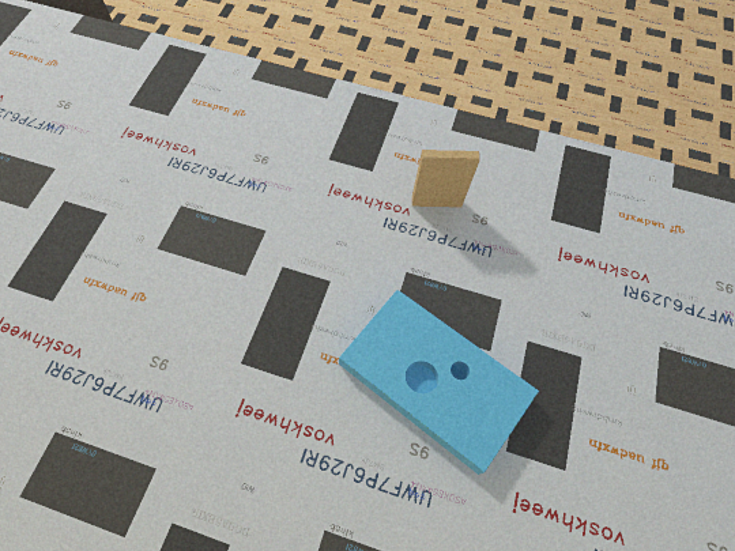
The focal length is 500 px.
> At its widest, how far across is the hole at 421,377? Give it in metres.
0.025 meters.
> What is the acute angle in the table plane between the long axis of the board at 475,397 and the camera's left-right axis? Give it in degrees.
38 degrees.
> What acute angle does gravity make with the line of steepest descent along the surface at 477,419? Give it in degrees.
90 degrees.
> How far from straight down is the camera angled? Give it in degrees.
27 degrees.
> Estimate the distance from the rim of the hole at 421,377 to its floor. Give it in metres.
0.011 meters.
